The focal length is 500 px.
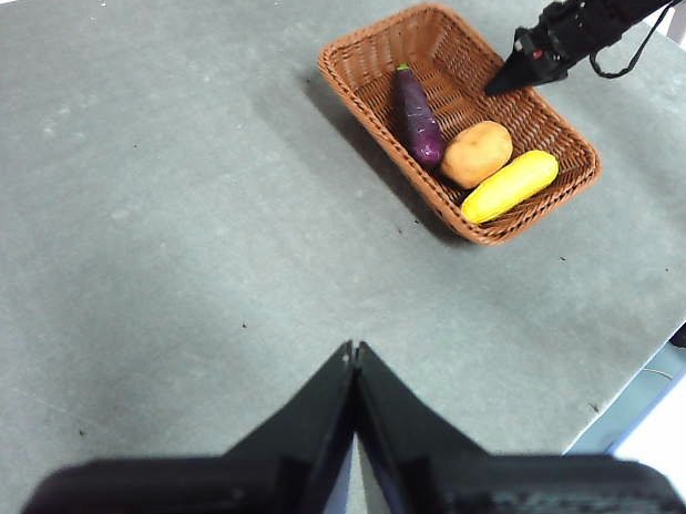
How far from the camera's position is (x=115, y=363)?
42.2cm

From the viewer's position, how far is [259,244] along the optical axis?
0.503m

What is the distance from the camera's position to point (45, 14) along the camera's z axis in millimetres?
640

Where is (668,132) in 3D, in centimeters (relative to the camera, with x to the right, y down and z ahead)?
(45.2, -17.3, 69.1)

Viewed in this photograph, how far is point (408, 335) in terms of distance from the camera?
0.472 m

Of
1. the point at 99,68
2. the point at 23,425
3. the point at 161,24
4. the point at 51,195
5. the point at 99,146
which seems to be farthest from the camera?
the point at 161,24

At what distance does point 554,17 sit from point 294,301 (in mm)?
382

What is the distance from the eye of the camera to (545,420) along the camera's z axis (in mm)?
446

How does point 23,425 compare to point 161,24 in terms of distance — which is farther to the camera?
point 161,24

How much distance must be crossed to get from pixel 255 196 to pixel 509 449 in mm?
343

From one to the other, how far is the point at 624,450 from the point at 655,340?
123 millimetres

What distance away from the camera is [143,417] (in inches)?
15.84

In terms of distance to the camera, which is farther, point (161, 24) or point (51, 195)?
point (161, 24)

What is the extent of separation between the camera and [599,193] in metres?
0.606

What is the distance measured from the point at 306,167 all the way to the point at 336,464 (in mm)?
487

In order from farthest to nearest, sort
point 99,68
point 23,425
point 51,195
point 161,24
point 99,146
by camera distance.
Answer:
point 161,24
point 99,68
point 99,146
point 51,195
point 23,425

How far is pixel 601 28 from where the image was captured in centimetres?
47.3

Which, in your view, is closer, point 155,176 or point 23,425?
point 23,425

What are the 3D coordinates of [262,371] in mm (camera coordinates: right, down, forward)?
(-69, 99, 434)

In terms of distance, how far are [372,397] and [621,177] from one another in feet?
2.112

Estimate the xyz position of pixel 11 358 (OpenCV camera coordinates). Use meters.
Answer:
(-0.266, 0.082, 0.413)

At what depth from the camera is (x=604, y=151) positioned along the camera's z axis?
65.0 centimetres

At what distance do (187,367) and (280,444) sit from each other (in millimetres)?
372
